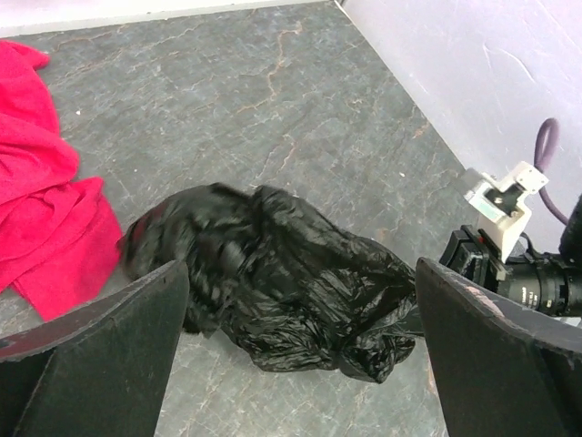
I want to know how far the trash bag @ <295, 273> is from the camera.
35 centimetres
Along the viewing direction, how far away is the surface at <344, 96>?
66 centimetres
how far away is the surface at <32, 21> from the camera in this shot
49 centimetres
